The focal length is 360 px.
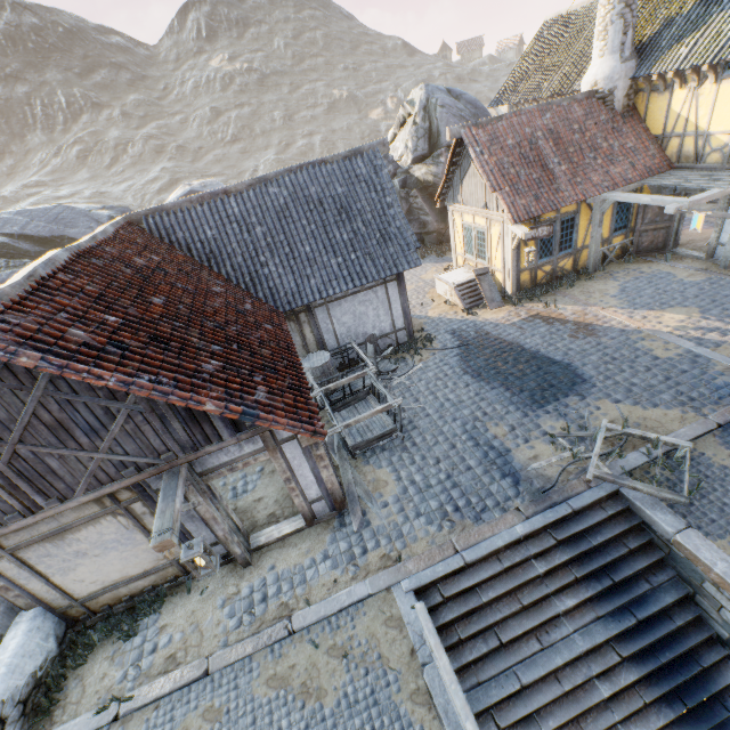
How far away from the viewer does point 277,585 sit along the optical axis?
270 inches

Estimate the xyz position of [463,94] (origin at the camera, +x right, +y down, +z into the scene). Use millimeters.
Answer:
(5432, -14913, 20094)

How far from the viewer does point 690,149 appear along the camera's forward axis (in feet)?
40.0

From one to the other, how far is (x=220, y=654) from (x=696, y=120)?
750 inches

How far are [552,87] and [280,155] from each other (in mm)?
47696

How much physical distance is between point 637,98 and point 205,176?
5167 cm

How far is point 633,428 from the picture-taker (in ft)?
26.1

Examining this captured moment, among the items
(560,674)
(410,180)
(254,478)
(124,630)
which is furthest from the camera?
(410,180)

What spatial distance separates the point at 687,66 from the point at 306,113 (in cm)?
6777

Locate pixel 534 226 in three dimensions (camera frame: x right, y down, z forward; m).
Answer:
(5.62, -4.59, 12.10)

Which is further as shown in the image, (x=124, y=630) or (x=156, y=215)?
(x=156, y=215)

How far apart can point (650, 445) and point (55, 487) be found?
10.5 m

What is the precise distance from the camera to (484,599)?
6.23m

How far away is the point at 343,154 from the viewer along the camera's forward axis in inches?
425

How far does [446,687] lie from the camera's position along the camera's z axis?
498 cm

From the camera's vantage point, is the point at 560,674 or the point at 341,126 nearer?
the point at 560,674

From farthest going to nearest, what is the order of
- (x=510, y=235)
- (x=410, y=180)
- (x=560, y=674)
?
(x=410, y=180)
(x=510, y=235)
(x=560, y=674)

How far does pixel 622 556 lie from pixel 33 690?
10.3 meters

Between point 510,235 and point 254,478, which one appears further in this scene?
point 510,235

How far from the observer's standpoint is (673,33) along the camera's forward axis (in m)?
11.9

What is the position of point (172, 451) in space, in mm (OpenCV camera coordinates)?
(-2948, 1321, 5598)

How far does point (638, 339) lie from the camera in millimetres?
10320

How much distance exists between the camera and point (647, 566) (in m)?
6.50
